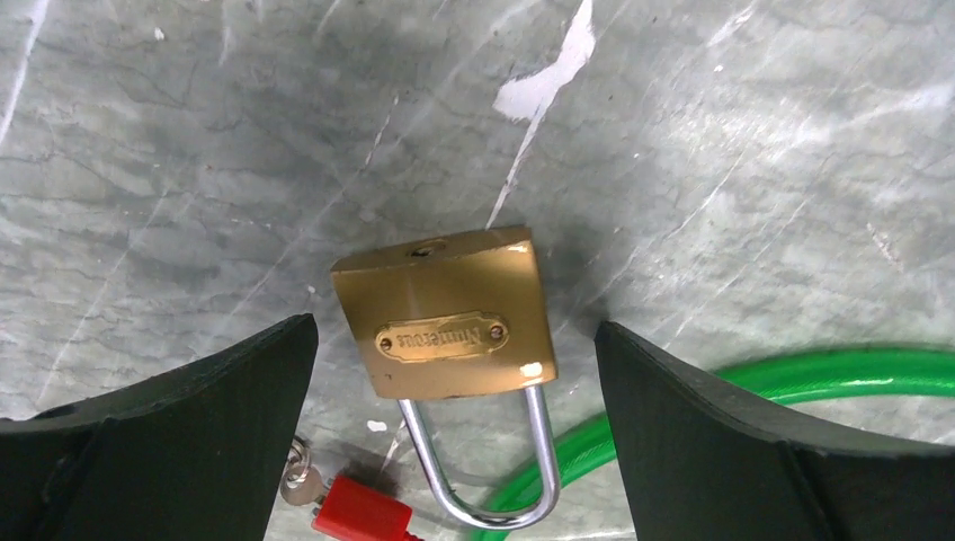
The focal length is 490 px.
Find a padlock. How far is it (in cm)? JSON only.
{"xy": [439, 295], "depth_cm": 12.8}
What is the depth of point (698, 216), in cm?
13.2
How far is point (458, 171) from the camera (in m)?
0.129
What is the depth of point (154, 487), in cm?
7.6
